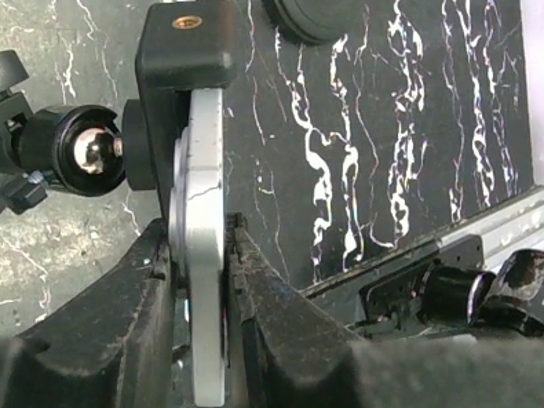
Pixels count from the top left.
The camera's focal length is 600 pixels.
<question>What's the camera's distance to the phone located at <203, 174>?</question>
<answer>The camera is 12.3 cm from the phone located at <203, 174>.</answer>
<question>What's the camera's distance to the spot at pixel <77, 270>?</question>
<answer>The camera is 37.7 cm from the spot at pixel <77, 270>.</answer>
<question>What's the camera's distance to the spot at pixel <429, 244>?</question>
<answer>The camera is 63.0 cm from the spot at pixel <429, 244>.</answer>
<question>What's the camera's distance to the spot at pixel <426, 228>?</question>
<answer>The camera is 63.4 cm from the spot at pixel <426, 228>.</answer>
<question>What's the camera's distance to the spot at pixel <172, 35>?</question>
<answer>The camera is 14.2 cm from the spot at pixel <172, 35>.</answer>
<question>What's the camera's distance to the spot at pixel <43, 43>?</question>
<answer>The camera is 34.8 cm from the spot at pixel <43, 43>.</answer>
